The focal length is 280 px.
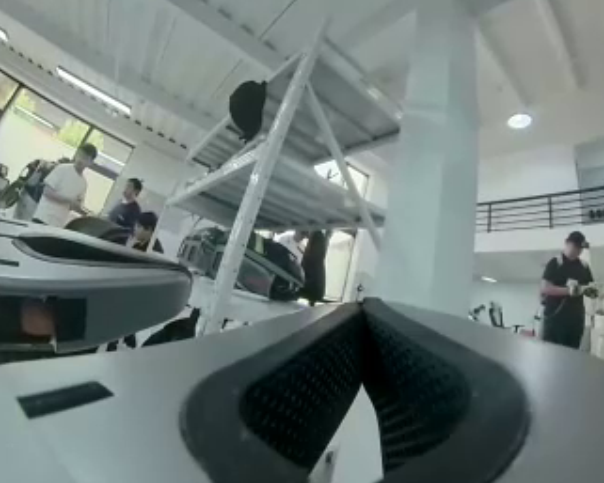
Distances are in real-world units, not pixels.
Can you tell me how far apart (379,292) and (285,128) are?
554mm

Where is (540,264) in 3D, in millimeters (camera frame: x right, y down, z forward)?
(4424, 705, 4337)

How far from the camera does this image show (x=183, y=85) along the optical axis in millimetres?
2969

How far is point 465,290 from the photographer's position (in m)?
0.822

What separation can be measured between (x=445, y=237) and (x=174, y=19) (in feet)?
9.129

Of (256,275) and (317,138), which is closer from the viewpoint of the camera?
(256,275)

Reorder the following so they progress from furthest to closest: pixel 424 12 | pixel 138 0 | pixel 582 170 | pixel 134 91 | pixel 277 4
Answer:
pixel 582 170 > pixel 134 91 > pixel 138 0 > pixel 277 4 > pixel 424 12

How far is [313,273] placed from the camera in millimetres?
1998

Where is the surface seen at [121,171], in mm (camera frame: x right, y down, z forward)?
(-2983, -969, 4332)

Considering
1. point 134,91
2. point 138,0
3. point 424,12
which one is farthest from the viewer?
point 134,91

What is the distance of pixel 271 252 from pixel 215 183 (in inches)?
14.03

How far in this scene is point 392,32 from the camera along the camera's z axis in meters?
1.456

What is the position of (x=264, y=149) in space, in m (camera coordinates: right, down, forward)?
(-0.105, -0.238, 0.730)

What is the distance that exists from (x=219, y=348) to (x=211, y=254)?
1.292 m

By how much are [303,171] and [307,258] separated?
121.4 centimetres

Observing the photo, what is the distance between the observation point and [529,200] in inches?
178.26

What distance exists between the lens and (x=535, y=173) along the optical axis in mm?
4472

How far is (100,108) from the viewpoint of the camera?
3965 millimetres

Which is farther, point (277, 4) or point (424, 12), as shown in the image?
point (277, 4)

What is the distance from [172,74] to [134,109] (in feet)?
4.809

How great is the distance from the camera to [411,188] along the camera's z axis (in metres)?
0.849

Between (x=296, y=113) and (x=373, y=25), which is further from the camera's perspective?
(x=373, y=25)

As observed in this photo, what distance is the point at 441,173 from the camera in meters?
0.761
